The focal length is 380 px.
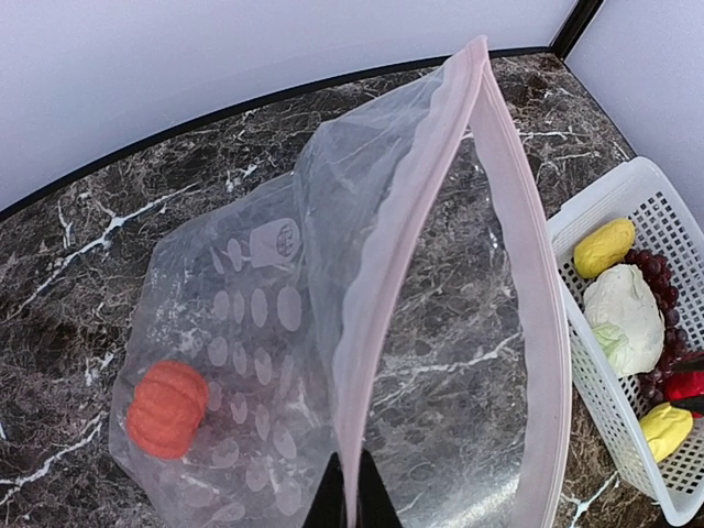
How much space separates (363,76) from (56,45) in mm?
379

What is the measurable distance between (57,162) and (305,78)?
344 millimetres

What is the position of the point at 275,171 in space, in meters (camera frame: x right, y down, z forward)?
(-0.073, -0.103, 0.400)

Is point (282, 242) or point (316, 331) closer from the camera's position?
point (316, 331)

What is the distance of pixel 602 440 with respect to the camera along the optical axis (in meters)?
0.323

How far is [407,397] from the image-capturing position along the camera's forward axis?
0.330 m

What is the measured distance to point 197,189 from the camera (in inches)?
15.13

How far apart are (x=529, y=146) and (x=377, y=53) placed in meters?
0.245

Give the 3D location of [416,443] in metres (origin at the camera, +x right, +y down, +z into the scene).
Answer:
(0.068, 0.162, 0.315)

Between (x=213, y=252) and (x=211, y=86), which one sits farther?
(x=211, y=86)

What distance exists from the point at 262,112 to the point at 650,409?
0.601 meters

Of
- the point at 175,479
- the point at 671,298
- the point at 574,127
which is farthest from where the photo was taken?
the point at 574,127

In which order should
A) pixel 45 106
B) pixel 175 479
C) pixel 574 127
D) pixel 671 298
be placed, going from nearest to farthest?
pixel 175 479
pixel 45 106
pixel 671 298
pixel 574 127

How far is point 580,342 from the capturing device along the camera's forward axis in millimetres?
267

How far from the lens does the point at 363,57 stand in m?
0.467

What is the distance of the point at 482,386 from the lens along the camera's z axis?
0.339 m

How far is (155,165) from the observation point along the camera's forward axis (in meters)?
0.391

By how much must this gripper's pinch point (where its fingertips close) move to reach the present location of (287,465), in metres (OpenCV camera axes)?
(-0.048, 0.111, 0.188)

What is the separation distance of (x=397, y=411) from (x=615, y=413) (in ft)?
0.654

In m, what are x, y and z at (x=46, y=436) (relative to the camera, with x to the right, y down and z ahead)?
(-0.304, 0.175, 0.277)

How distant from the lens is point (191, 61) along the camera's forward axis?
0.358 m

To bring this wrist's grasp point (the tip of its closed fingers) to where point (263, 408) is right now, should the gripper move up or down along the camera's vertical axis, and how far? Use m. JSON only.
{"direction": "down", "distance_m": 0.065}

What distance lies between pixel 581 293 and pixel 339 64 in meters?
0.422

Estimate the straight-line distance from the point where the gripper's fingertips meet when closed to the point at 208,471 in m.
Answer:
0.243

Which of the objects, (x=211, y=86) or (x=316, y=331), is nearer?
(x=316, y=331)

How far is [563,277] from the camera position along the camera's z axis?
37.9 centimetres

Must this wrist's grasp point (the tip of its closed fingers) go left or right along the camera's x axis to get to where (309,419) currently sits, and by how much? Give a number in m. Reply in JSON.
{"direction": "left", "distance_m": 0.030}
